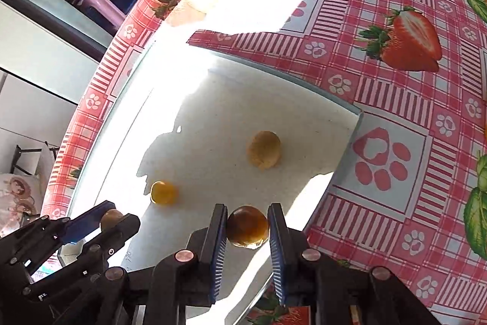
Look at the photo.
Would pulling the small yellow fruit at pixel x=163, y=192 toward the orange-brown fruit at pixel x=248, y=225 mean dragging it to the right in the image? Yes.
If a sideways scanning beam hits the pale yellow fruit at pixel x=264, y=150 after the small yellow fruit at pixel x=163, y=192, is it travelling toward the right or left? Right.
